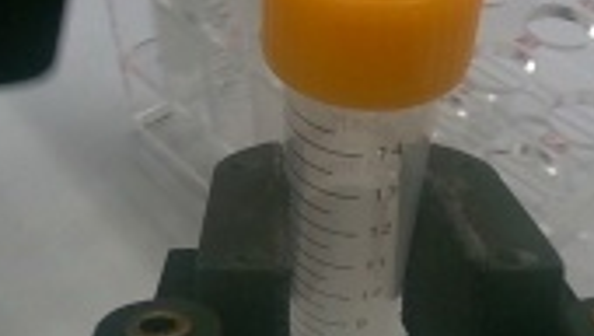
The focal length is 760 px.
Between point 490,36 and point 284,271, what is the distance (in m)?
0.126

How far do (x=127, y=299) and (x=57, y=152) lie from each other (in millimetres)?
69

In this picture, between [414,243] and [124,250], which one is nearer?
[414,243]

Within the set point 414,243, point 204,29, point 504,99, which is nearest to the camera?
point 414,243

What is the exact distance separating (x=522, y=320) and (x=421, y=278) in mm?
16

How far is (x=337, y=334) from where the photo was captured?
0.096 metres

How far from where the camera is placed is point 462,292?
7.8 cm

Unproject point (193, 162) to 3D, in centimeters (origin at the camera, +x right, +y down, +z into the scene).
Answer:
(-3.4, -0.1, 25.2)

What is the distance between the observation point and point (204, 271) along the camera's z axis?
7.4 cm

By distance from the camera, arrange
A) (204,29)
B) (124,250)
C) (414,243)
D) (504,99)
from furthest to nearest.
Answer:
(124,250)
(204,29)
(504,99)
(414,243)

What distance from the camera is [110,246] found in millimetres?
229

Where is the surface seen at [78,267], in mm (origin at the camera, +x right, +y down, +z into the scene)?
(-65, 30, 224)

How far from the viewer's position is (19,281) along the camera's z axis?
8.68 inches

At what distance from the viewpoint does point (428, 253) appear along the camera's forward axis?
0.088 meters

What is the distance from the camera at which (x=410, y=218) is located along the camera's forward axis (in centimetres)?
8.6

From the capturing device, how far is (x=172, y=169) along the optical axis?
253 mm

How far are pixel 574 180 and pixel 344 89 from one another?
0.312ft

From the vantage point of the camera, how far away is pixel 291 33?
66mm

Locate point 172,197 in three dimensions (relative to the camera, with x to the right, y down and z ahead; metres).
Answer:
(-0.040, 0.010, 0.244)

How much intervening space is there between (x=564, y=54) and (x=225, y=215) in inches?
4.83

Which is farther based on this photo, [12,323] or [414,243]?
[12,323]

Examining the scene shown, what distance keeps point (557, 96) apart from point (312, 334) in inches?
3.81
